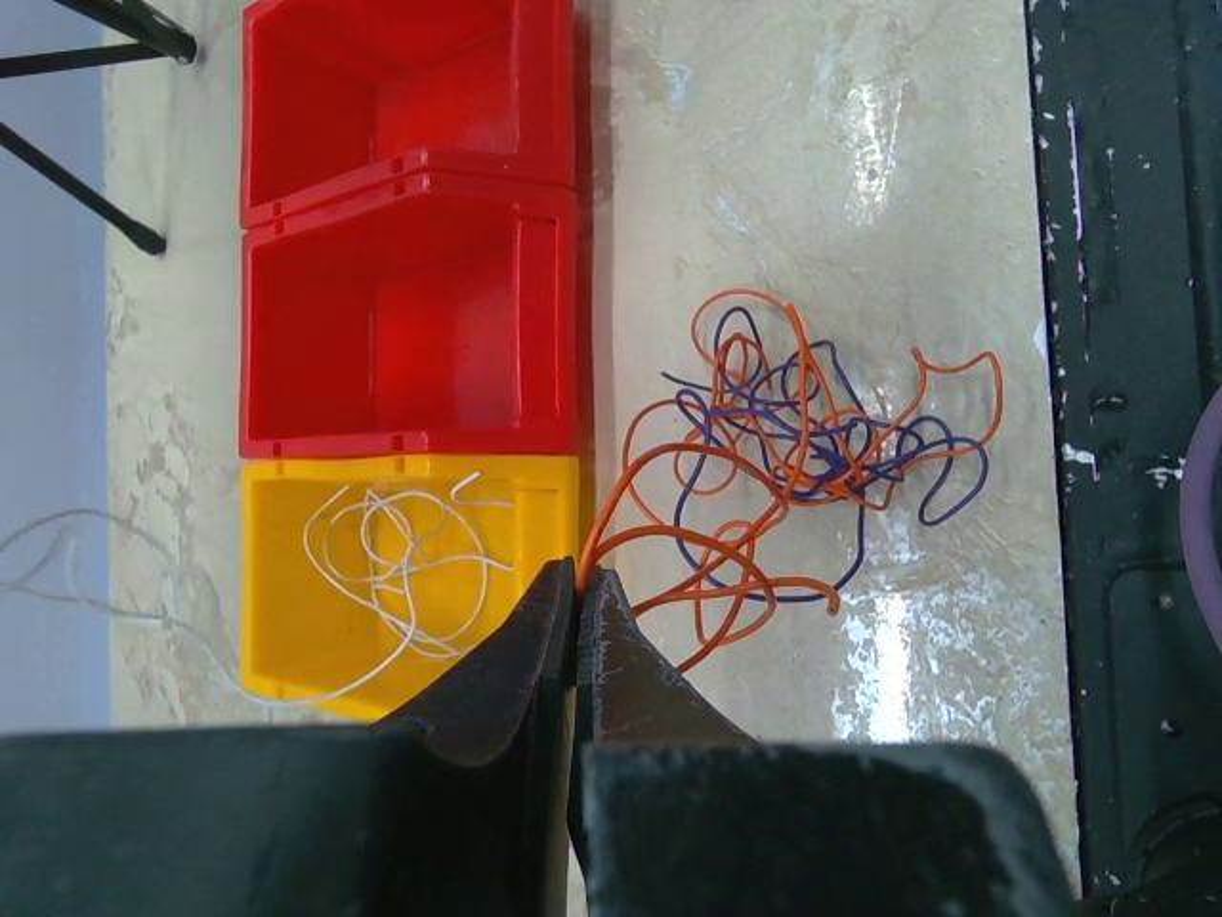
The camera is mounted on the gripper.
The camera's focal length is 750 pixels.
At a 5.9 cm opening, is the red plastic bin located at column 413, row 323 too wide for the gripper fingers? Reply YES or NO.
YES

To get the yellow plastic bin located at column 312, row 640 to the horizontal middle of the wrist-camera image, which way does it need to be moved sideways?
Right

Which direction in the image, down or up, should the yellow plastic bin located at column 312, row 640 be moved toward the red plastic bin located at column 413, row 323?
Up

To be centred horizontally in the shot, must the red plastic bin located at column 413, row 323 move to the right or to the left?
Right

